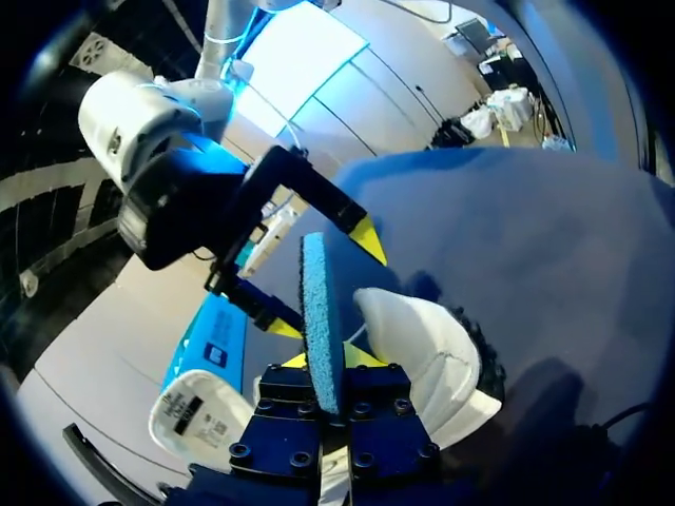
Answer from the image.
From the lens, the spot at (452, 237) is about 23.5cm away.
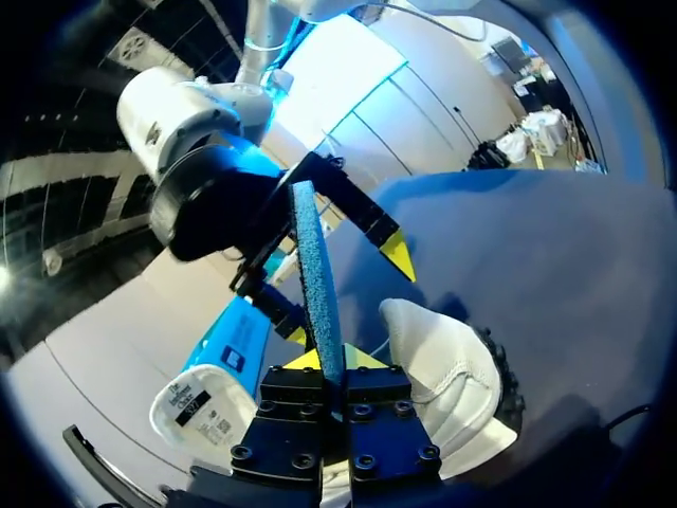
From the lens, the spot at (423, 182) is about 54.1cm away.
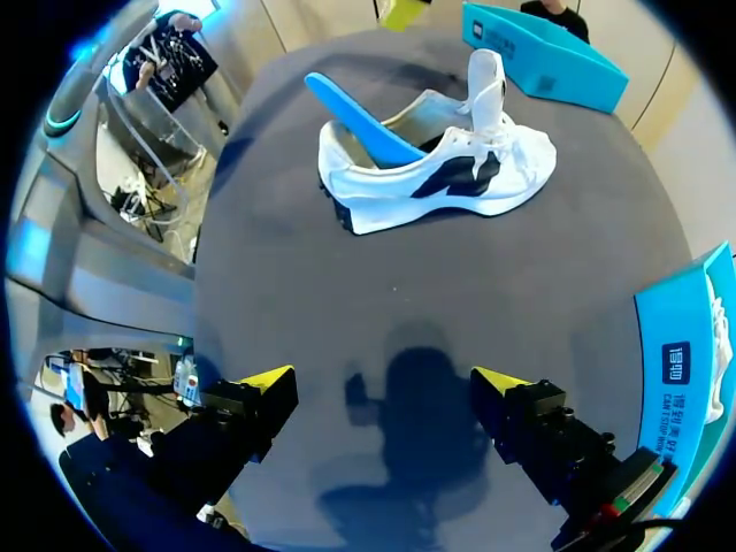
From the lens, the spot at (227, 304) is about 28.0cm away.
